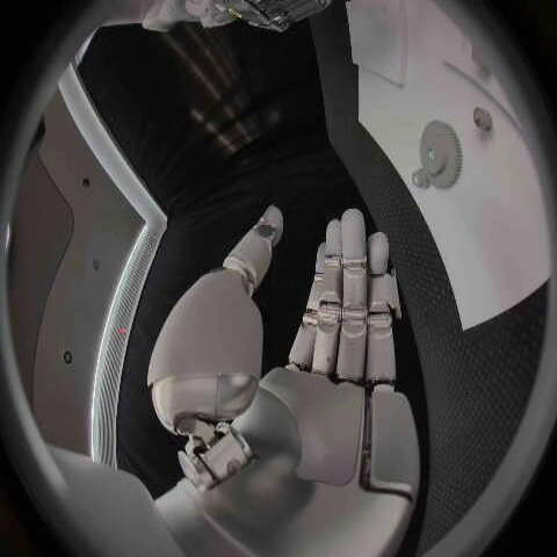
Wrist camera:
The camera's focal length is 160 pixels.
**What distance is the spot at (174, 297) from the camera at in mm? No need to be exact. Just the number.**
1034

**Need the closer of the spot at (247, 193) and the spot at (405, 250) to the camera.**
spot at (405, 250)

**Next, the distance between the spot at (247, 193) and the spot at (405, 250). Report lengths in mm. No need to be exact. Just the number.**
1064

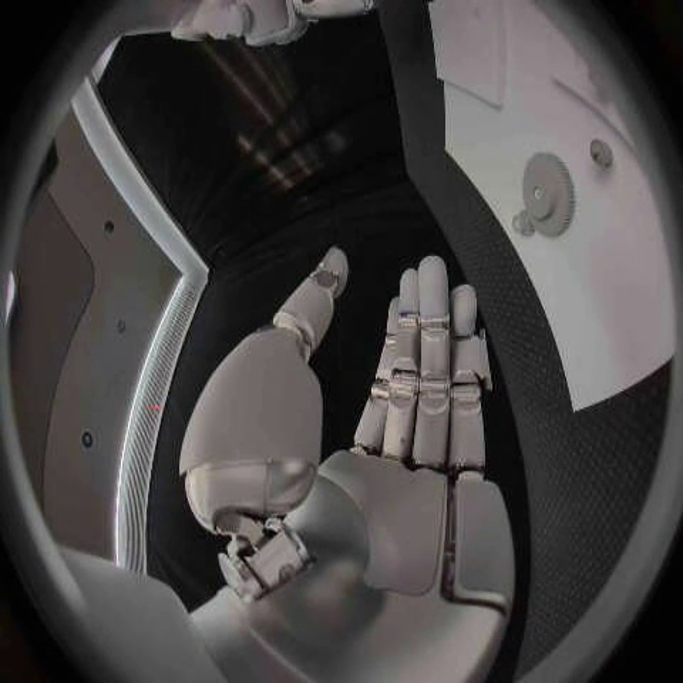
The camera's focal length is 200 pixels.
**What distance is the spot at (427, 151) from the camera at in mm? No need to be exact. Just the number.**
378

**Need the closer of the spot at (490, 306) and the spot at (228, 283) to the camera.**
spot at (490, 306)

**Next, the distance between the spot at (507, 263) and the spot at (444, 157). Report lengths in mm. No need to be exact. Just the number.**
235

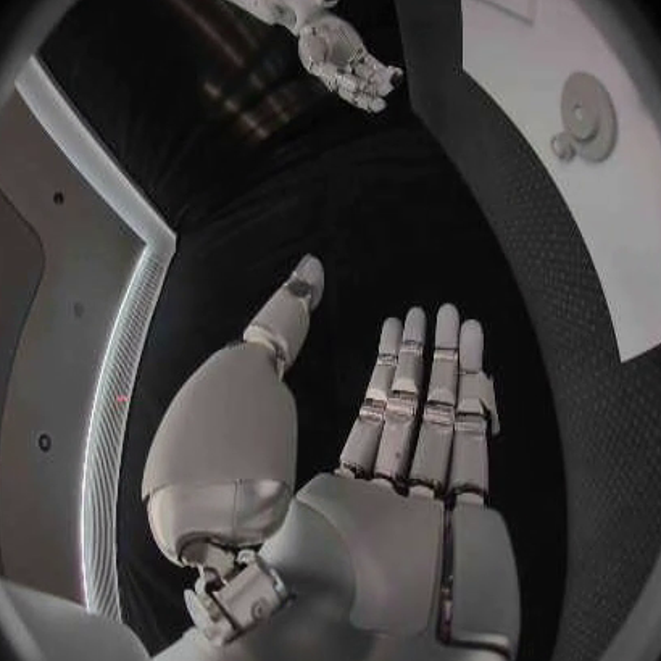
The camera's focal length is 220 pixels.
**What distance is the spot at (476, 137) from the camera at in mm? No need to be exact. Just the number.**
272

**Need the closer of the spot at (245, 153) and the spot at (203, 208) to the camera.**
spot at (245, 153)

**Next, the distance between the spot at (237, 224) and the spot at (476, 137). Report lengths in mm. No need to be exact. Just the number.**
1246

